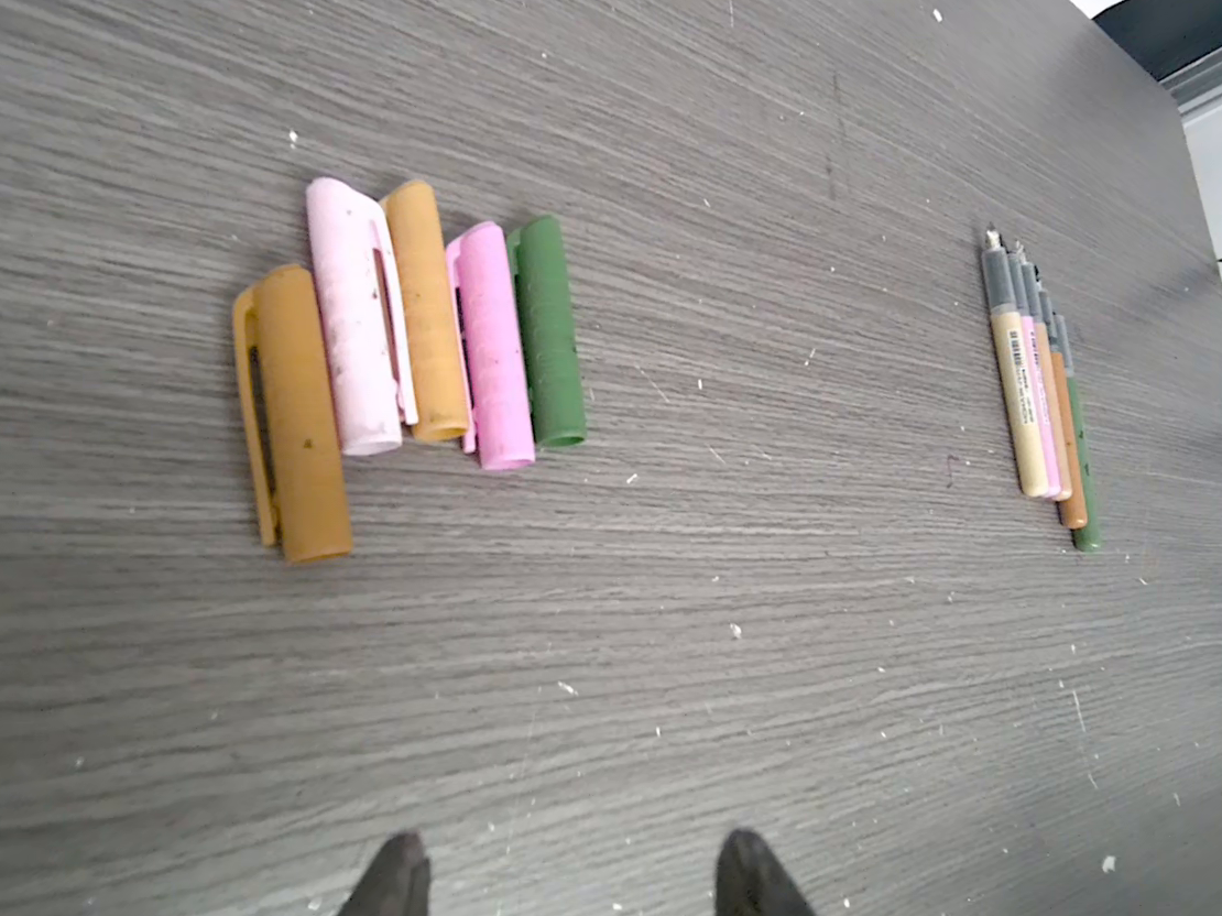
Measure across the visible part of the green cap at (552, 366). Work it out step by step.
Physical span ≈ 5.7 cm
Endpoints: (531, 222), (564, 446)
Span in pixels = √((564 − 531)² + (446 − 222)²) = 226 px
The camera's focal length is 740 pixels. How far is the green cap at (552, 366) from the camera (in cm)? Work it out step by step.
Distance from the camera = focal length × physical span / span in pixels = 740 × 5.7 / 226 = 18.7 cm
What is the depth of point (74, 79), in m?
0.151
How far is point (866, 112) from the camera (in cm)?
33.0
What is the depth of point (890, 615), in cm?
26.2
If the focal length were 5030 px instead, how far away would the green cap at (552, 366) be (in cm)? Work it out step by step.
Distance from the camera = focal length × physical span / span in pixels = 5030 × 5.7 / 226 = 126.9 cm
